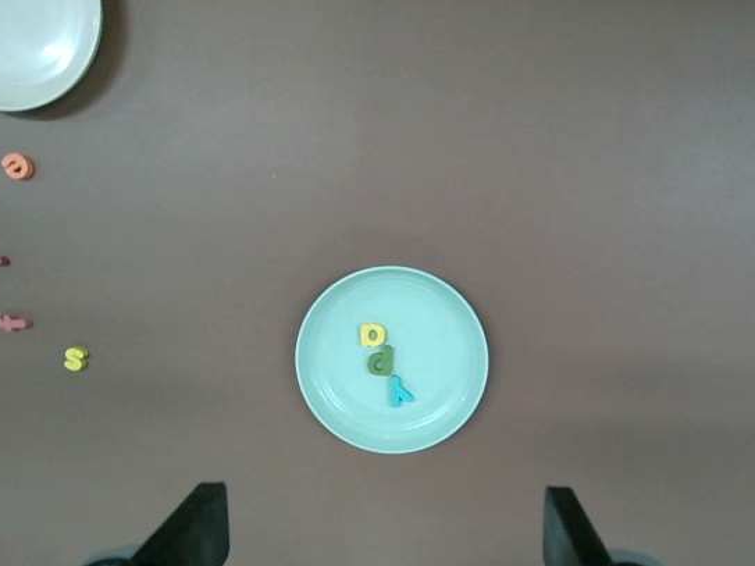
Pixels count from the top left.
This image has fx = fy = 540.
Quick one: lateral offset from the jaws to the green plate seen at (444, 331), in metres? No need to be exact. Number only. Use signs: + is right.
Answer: 0.03
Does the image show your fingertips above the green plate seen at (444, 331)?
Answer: no
